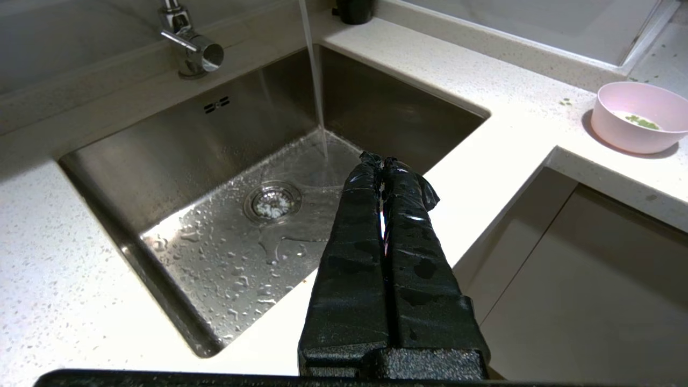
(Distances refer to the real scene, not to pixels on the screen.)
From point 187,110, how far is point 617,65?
0.693 meters

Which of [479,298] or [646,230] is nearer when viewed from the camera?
[646,230]

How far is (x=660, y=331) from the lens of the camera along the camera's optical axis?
21.18 inches

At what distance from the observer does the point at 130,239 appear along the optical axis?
1.950 ft

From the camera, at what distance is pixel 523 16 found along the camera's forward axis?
0.589m

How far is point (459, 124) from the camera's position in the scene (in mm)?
582

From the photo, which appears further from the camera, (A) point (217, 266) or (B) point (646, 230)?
(A) point (217, 266)

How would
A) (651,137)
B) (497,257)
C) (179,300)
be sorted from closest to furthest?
(651,137)
(179,300)
(497,257)

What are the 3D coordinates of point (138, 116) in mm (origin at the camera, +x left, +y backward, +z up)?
(326, -546, 128)

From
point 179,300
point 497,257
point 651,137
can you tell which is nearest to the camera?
point 651,137

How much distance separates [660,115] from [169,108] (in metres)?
0.739

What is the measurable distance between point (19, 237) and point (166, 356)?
9.72 inches

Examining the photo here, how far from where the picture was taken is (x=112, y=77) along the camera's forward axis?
1.863ft

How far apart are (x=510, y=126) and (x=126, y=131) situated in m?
0.577

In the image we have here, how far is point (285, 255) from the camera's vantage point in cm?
61.3

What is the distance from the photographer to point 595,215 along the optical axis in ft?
1.639

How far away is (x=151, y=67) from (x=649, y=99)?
2.570 ft

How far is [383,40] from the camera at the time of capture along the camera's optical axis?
693mm

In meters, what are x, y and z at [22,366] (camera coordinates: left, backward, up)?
(0.273, -0.293, -0.142)

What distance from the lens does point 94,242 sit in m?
0.383

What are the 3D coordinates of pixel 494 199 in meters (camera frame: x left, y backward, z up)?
(-0.173, -0.408, -0.001)

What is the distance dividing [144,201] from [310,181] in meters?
0.309

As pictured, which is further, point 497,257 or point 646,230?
point 497,257
